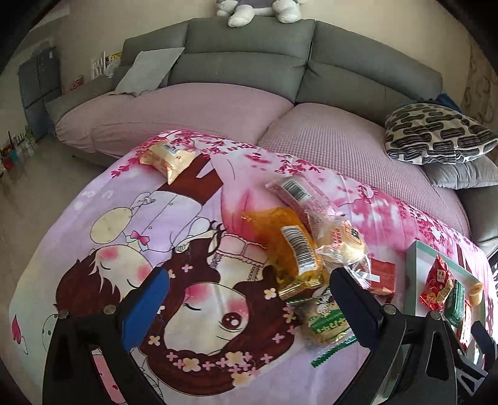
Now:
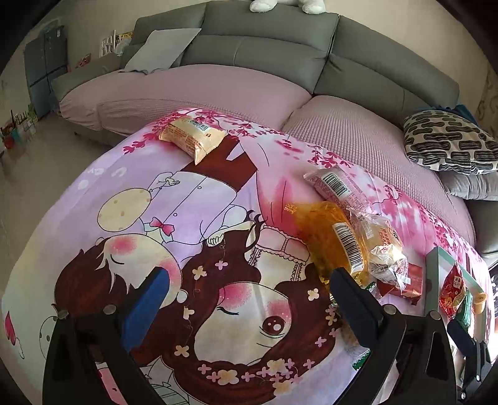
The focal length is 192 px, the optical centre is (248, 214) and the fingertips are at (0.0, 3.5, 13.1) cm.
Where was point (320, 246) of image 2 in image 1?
[275, 249]
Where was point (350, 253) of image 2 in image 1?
[298, 253]
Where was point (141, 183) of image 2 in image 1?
[124, 202]
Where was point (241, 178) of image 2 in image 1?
[207, 193]
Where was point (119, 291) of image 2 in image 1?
[107, 291]
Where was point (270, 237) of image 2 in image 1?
[230, 243]
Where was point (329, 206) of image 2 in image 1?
[281, 211]
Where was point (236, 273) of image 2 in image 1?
[199, 275]
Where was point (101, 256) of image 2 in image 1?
[93, 264]
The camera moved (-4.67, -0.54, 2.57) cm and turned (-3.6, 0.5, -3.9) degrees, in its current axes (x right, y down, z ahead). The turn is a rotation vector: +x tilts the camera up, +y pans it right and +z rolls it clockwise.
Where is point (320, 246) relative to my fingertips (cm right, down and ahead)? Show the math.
In image 1: (275, 249)
Lens distortion: too large to triangulate
Depth ≈ 17.6 cm
Right of the camera ≈ 7.0 cm
Down from the camera ≈ 3.1 cm
From the fingertips = (right, down, depth) - fingertips = (7.0, 3.1, 17.6) - (0.0, 3.5, 13.1) = (7.0, -0.4, 4.5) cm
Between the fingers? no
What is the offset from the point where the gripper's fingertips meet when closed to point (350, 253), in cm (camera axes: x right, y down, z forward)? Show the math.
In image 1: (298, 253)
Lens distortion: too large to triangulate
Depth ≈ 15.0 cm
Right of the camera ≈ 9.0 cm
Down from the camera ≈ 3.4 cm
From the fingertips = (right, down, depth) - fingertips = (9.0, 3.4, 15.0) - (0.0, 3.5, 13.1) = (9.0, -0.1, 1.9) cm
Between the fingers? no
